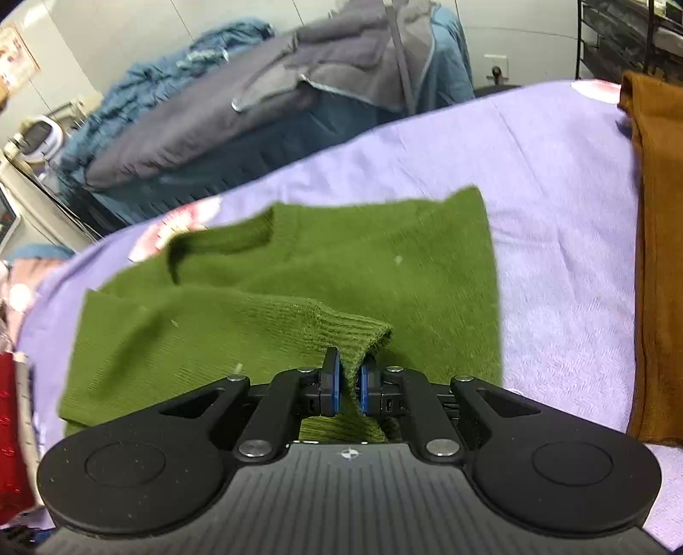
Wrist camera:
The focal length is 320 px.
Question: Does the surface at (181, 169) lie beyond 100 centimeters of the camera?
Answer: no

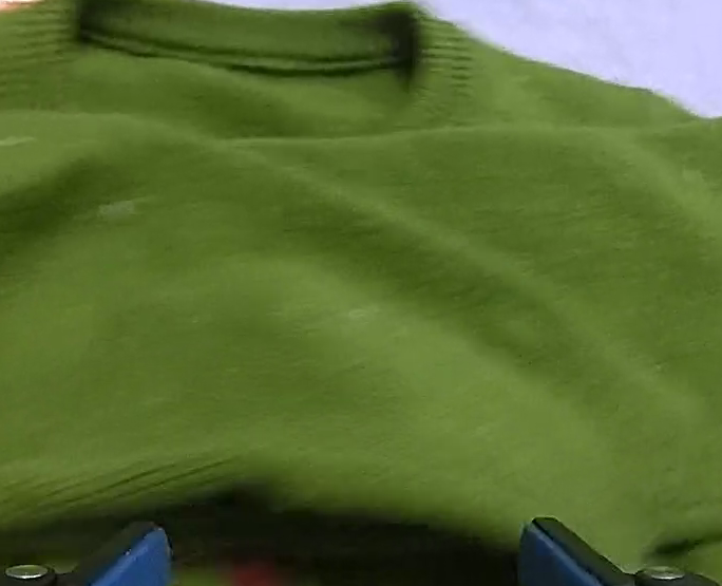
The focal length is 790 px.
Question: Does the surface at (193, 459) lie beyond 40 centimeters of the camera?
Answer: no

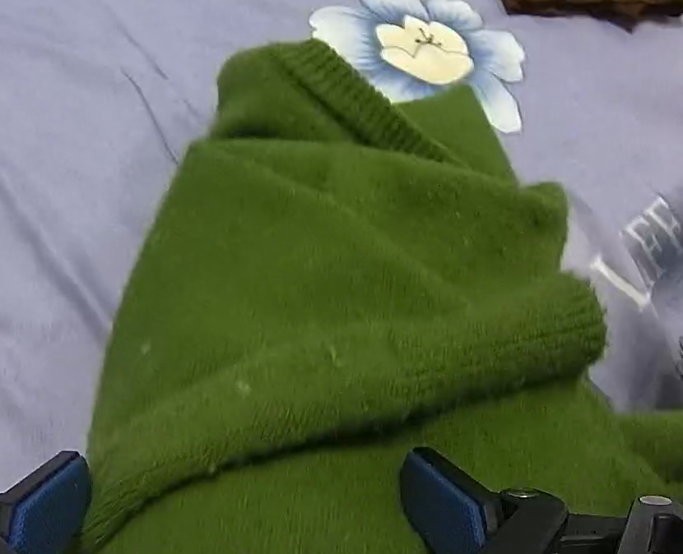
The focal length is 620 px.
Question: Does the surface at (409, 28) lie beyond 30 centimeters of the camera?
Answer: yes

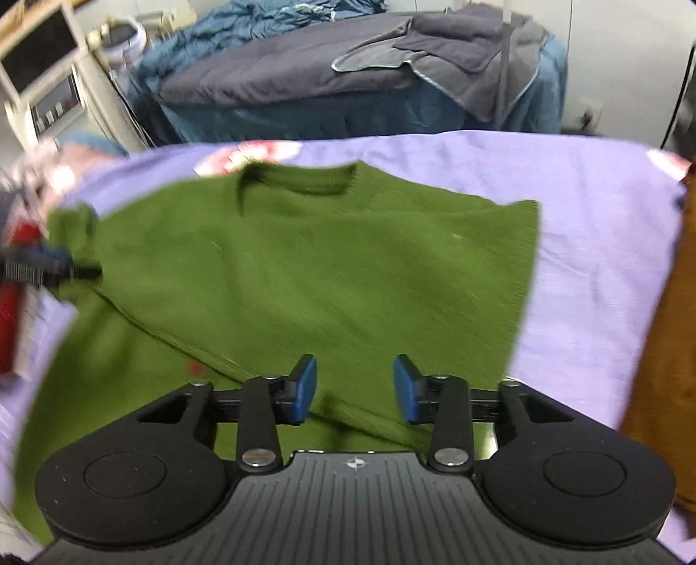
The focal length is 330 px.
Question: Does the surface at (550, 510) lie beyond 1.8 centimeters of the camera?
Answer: yes

